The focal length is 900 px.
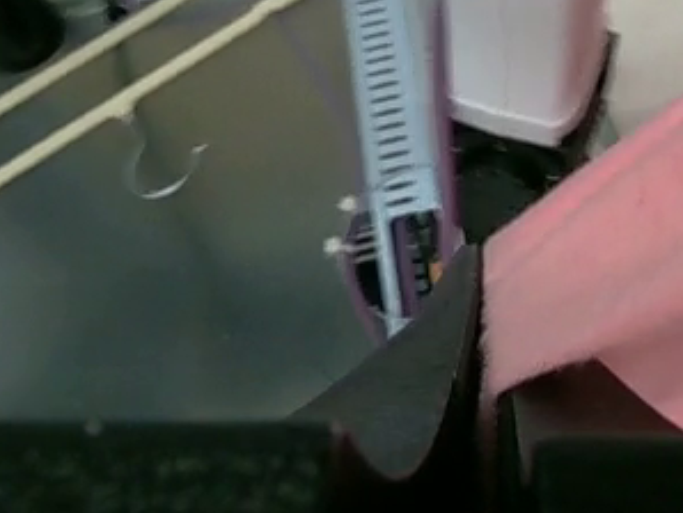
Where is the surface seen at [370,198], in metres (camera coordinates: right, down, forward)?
(0.018, -0.035, 0.538)

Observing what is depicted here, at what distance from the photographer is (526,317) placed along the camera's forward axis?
108 millimetres

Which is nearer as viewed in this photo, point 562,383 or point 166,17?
point 562,383

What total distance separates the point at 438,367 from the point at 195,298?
45.7 cm

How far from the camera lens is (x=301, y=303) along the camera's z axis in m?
0.52

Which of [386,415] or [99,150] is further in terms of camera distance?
[99,150]

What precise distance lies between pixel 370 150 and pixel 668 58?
0.633 ft

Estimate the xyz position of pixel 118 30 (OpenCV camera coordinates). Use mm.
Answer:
(-156, -161, 655)

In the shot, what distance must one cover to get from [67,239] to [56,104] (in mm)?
112

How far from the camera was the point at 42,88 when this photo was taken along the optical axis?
0.65 meters

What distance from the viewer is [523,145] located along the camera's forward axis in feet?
1.23

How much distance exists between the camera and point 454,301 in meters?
0.12

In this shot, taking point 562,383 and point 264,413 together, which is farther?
point 264,413

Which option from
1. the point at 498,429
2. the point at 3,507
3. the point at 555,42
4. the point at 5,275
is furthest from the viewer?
the point at 5,275

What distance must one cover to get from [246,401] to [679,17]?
34.6cm

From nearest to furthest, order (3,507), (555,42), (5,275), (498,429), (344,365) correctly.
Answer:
(3,507) → (498,429) → (555,42) → (344,365) → (5,275)

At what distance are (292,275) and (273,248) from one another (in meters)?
0.02

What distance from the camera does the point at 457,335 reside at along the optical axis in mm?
104

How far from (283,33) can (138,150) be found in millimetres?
123

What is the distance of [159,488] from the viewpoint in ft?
0.12

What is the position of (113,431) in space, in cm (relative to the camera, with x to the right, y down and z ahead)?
(-0.9, 0.7, 3.8)

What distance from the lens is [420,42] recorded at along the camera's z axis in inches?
22.87

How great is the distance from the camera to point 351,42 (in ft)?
1.96
